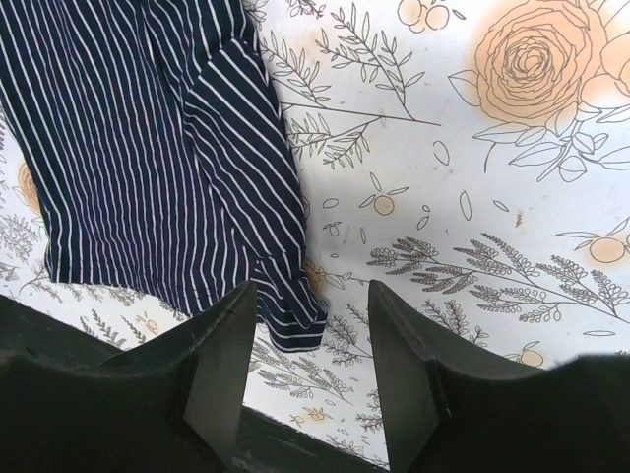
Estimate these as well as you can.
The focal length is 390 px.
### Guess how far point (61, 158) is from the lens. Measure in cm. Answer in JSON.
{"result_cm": 23.3}

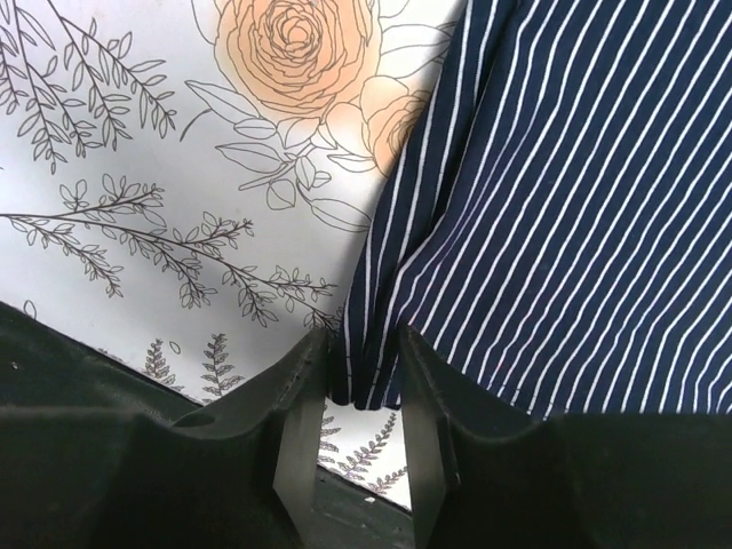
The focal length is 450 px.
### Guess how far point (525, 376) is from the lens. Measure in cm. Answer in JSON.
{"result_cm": 16.6}

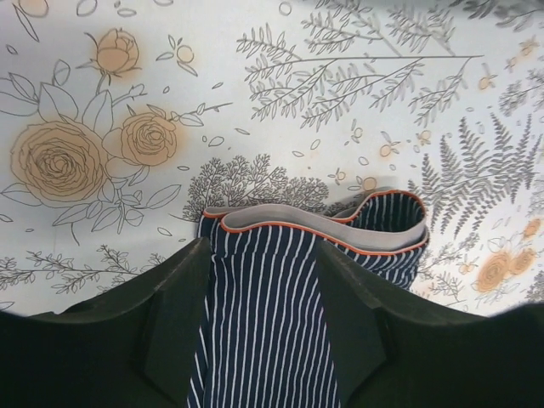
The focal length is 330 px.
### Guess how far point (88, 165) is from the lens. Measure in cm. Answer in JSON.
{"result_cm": 15.8}

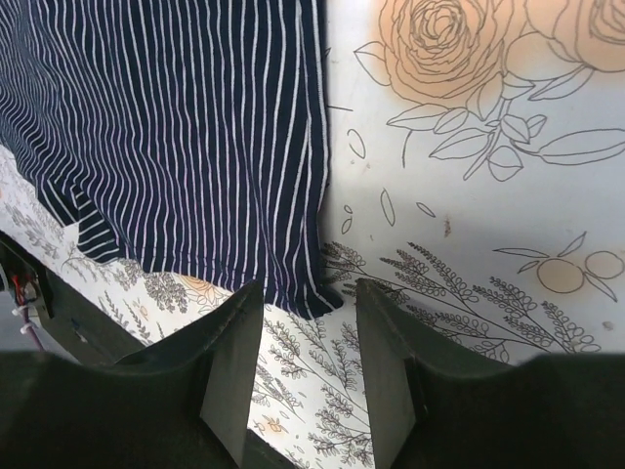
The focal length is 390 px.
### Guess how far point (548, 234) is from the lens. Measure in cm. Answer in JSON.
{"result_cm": 10.7}

